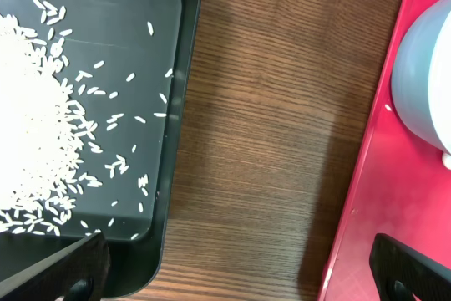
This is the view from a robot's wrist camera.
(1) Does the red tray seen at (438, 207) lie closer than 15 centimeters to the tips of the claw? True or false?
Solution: False
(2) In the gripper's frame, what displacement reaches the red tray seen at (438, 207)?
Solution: Right: 16.6 centimeters, then down: 7.0 centimeters, then forward: 11.2 centimeters
